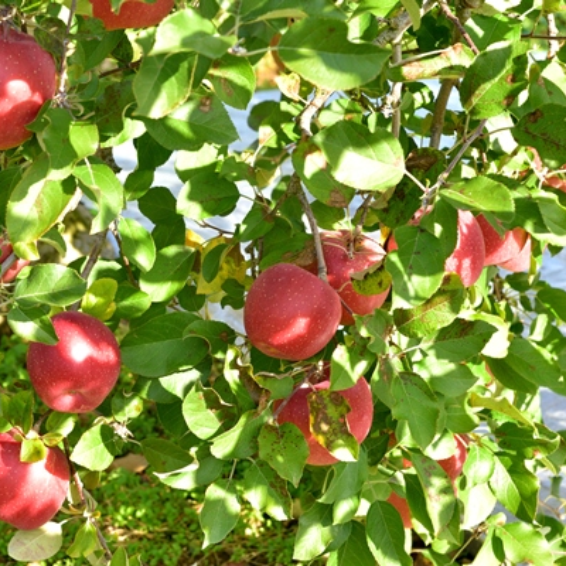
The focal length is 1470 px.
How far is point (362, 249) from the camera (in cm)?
121.7
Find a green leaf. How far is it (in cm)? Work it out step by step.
Location: (330, 54)
Endpoints: (280, 40), (381, 71)
Apparent span = √((381 − 280)² + (71 − 40)²) = 106 px
True span ≈ 6.8 cm
Depth = focal length × true span ÷ apparent span = 1470 × 6.8 ÷ 106 = 94.3 cm
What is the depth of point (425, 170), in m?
1.210
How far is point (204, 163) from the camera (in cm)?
125.5
